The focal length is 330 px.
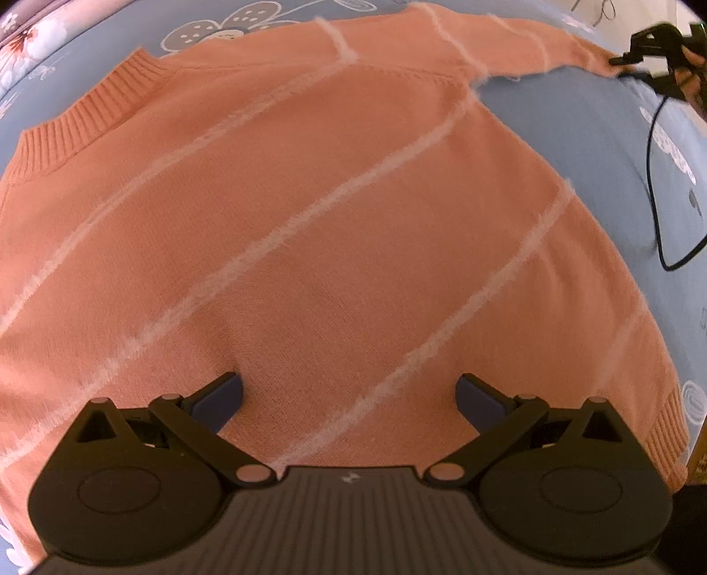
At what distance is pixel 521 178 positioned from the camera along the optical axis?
21.3 centimetres

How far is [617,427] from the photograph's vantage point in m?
0.063

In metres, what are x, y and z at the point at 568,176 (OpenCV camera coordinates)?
(0.200, -0.111, 0.239)

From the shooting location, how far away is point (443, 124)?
0.229 m

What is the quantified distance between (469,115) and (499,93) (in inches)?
3.02

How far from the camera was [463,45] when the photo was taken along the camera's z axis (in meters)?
0.280

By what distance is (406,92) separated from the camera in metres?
0.235

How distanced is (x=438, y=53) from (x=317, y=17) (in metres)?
0.164

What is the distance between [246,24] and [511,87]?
0.330 meters

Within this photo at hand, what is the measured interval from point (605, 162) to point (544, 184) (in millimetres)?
150

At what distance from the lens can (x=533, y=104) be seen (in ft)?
0.883

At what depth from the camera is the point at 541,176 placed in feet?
0.711

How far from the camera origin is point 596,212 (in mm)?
230

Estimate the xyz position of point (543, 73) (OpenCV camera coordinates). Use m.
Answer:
(0.250, -0.289, 0.298)

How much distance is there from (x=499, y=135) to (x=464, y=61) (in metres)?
0.121

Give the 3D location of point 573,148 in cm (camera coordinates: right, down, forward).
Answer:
(22.9, -15.3, 25.6)

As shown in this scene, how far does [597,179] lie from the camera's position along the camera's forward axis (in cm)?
24.6

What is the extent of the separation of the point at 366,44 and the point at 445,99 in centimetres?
10.4
